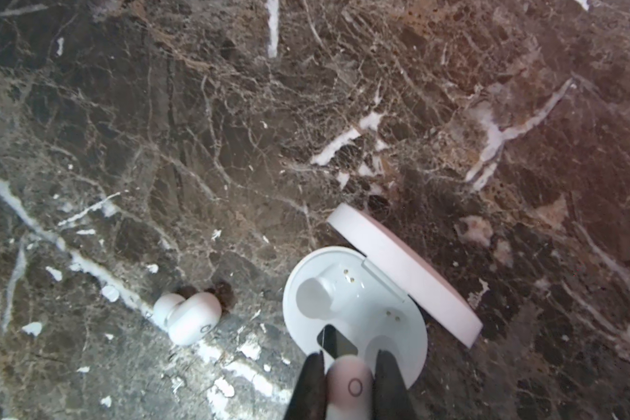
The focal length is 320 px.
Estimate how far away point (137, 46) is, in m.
0.161
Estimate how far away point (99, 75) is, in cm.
15.8
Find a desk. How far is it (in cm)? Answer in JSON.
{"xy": [386, 41], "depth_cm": 15.8}
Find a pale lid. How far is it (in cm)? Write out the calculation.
Pixel: (406, 273)
Edges: (338, 207), (479, 333)
Apparent size = sqrt((479 - 338)**2 + (333 - 207)**2) = 189 px
True size ~ 5.5 cm
Depth = focal length * true size / apparent size = 320 * 5.5 / 189 = 9.3 cm
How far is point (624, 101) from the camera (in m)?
0.151
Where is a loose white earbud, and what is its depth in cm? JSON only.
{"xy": [188, 312], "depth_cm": 12.7}
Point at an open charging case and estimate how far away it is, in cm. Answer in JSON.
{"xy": [409, 337], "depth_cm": 12.0}
